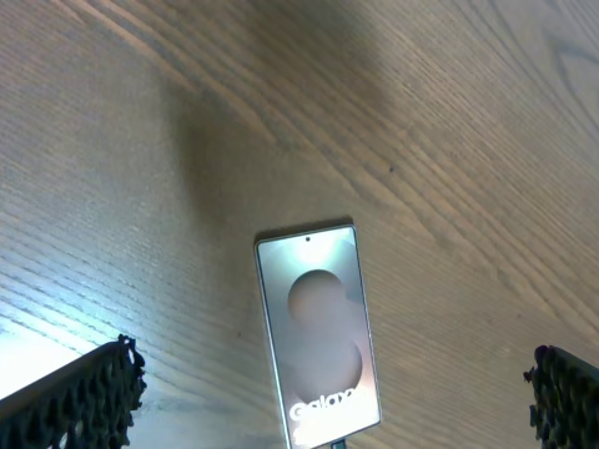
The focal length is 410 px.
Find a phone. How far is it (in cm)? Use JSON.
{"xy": [308, 261], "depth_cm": 29.6}
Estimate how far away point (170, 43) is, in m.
0.265
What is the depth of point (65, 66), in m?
0.241
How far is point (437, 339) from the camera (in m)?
0.358
